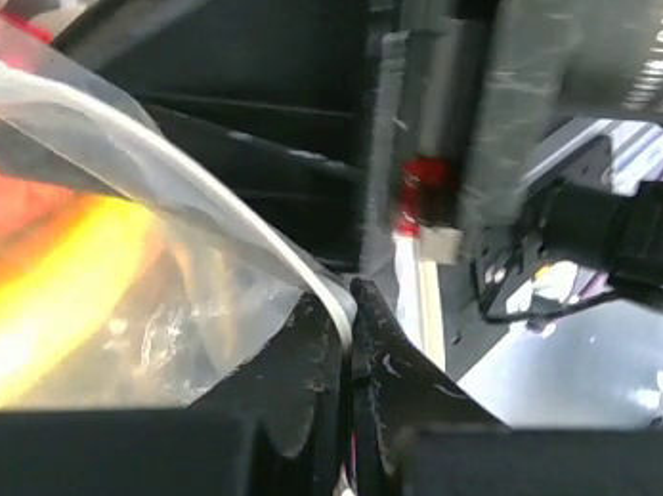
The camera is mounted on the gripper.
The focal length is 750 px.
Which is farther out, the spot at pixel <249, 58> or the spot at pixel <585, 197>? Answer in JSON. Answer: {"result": "spot at pixel <585, 197>"}
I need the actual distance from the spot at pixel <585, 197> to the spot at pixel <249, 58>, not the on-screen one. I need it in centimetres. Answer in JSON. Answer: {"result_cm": 46.7}
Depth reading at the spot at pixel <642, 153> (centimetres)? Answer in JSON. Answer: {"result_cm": 69.5}
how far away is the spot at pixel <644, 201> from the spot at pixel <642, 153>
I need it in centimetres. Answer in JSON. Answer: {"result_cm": 20.9}
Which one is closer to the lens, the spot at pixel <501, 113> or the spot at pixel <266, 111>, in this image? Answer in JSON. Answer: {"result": "spot at pixel <501, 113>"}
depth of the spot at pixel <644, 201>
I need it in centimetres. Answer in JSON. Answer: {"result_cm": 51.0}
